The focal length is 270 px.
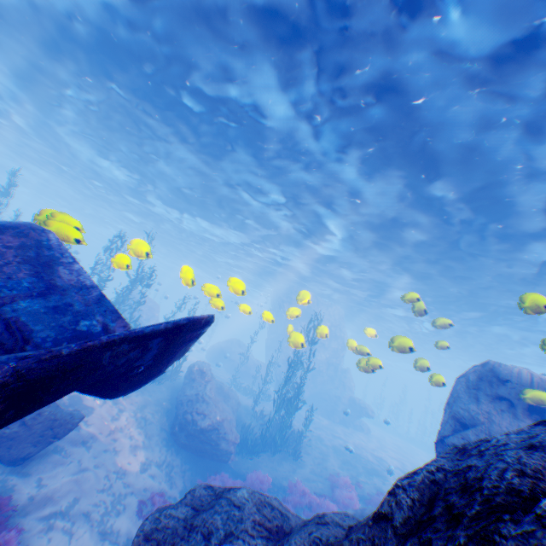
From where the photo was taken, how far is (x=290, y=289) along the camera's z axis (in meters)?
34.4

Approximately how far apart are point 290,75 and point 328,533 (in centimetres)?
1135

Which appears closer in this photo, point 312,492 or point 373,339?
point 312,492

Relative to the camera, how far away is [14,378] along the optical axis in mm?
2064

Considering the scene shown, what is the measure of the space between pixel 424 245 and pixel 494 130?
7.88 meters

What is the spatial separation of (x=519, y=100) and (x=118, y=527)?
53.7ft

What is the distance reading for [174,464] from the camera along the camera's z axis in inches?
452

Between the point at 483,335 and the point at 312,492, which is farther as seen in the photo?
the point at 483,335

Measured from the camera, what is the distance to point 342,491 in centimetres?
1363

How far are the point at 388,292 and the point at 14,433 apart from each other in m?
24.4

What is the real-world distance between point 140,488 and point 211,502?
7.99 metres

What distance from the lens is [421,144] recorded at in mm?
9773

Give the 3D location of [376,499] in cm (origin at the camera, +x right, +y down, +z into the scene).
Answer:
(510, 1114, 1343)

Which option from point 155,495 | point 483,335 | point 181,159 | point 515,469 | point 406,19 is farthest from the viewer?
point 483,335

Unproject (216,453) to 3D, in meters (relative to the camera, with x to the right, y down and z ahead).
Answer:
(-2.69, 8.56, 12.95)

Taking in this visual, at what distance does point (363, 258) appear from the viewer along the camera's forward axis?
20.2 meters

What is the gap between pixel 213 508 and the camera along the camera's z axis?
3598 mm

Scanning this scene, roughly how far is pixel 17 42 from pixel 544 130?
21751 millimetres

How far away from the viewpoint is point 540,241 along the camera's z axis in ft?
39.0

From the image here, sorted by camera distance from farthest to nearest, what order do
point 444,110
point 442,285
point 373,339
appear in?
point 373,339
point 442,285
point 444,110

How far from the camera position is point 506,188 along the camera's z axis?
10.1m

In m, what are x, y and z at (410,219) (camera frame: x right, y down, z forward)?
(7.01, -2.71, 13.88)

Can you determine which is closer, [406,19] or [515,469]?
[515,469]
